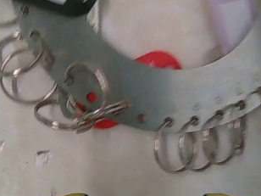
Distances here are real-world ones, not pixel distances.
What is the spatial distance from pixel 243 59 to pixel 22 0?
0.100 m

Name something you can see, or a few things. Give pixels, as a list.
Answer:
- keyring (204, 96)

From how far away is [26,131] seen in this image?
0.139 meters

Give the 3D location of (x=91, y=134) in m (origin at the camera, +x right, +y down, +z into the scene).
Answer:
(-0.017, 0.015, 0.143)

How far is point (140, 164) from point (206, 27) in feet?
0.228

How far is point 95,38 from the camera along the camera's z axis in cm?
14.2

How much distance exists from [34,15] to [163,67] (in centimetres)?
5.9

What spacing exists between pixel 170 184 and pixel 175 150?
15mm

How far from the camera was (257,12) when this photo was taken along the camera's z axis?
0.154 m

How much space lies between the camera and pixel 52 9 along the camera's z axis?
13.6 cm

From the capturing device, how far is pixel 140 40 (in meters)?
0.148

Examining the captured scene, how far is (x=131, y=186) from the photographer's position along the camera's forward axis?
14.4 cm

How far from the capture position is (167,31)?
5.91 inches

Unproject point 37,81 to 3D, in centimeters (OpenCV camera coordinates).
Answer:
(-3.9, -0.7, 14.1)

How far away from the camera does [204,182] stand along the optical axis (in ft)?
0.490
